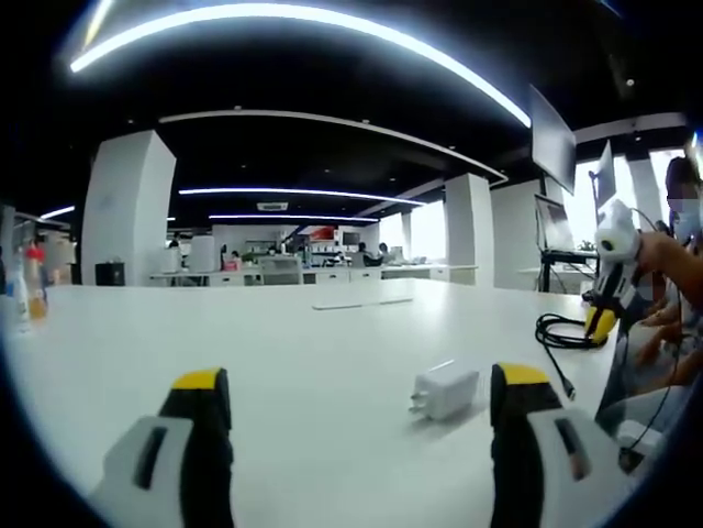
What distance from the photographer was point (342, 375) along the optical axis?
23.8 centimetres

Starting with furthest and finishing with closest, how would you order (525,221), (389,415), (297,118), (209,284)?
(525,221) > (297,118) > (209,284) > (389,415)

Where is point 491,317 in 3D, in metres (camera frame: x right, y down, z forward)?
(0.293, 0.117, 0.431)

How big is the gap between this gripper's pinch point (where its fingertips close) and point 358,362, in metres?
0.17

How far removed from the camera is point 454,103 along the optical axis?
230.1 centimetres

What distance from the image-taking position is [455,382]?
0.14 m

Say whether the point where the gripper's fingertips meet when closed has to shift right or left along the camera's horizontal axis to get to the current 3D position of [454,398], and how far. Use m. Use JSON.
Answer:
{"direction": "right", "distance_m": 0.077}

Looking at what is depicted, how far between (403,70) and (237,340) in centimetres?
276.8

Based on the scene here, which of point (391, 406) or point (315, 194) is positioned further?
point (315, 194)

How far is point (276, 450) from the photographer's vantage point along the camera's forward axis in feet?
0.37

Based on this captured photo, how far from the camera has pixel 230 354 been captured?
0.888ft

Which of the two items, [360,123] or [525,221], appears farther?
[525,221]

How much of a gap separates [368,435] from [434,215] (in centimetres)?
611.9

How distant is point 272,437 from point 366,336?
261 millimetres

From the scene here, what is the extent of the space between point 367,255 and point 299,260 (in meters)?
1.80

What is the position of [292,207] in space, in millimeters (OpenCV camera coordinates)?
(-1636, -1433, 5671)

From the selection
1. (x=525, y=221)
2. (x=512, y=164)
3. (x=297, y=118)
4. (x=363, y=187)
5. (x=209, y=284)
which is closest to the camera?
(x=209, y=284)

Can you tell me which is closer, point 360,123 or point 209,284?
point 209,284

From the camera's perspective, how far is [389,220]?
6.17 metres

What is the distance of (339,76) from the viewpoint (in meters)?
1.93

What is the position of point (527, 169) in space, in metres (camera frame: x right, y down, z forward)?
(3.755, -2.040, 3.721)

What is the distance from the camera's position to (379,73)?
6.197 feet

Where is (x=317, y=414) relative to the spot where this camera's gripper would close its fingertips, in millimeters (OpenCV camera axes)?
(-30, 78, 40)

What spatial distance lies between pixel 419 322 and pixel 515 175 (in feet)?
17.95

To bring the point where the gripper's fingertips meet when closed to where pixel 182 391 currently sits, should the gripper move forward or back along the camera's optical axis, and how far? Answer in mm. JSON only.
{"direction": "back", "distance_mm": 60}

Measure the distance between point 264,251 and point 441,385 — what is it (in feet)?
19.59

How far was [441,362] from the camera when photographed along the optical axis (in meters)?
0.26
